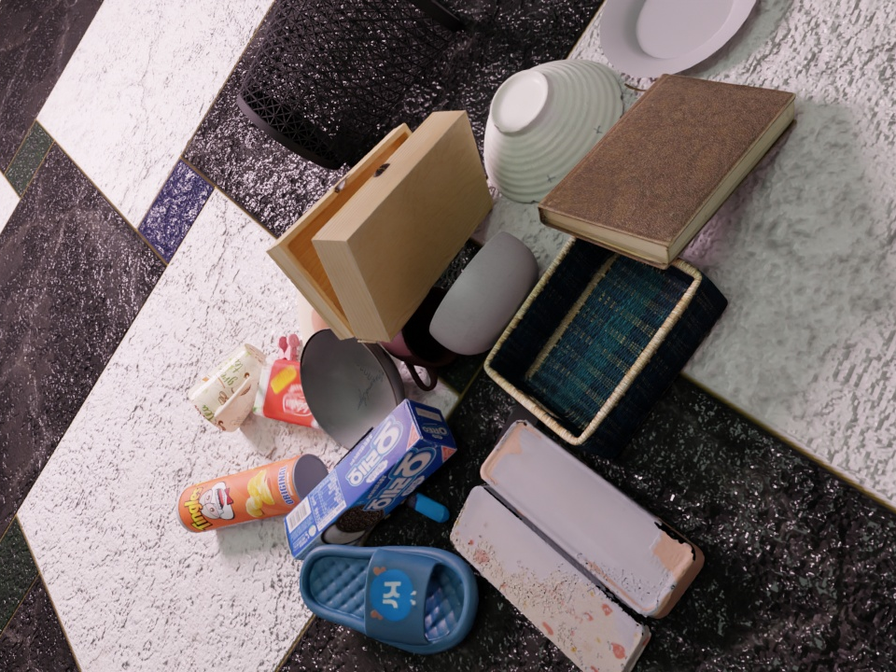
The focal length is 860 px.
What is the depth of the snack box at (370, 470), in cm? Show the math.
Edges: (292, 555), (443, 415)
Actual size ≈ 22.1 cm
Size in pixels = √((443 − 292)² + (555 − 415)²) = 206 px
Depth = focal length × actual size / size in pixels = 860 × 22.1 / 206 = 92.3 cm
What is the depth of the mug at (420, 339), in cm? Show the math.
Edges: (444, 289), (387, 352)
Actual size ≈ 9.5 cm
Size in pixels = √((444 − 387)² + (352 − 289)²) = 85 px
Depth = focal length × actual size / size in pixels = 860 × 9.5 / 85 = 96.1 cm
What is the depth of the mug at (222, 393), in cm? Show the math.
Edges: (199, 412), (265, 357)
Actual size ≈ 11.1 cm
Size in pixels = √((265 − 199)² + (412 − 357)²) = 86 px
Depth = focal length × actual size / size in pixels = 860 × 11.1 / 86 = 111.0 cm
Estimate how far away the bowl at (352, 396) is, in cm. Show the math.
Edges: (307, 339), (381, 421)
Actual size ≈ 12.4 cm
Size in pixels = √((381 − 307)² + (421 − 339)²) = 110 px
Depth = focal length × actual size / size in pixels = 860 × 12.4 / 110 = 96.9 cm
